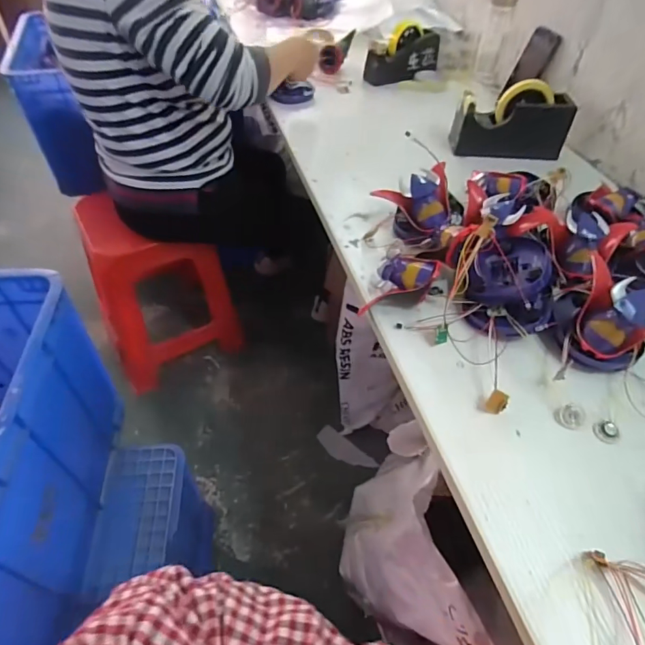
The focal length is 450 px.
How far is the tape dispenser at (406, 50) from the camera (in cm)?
106.0
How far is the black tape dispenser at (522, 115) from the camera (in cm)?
82.5
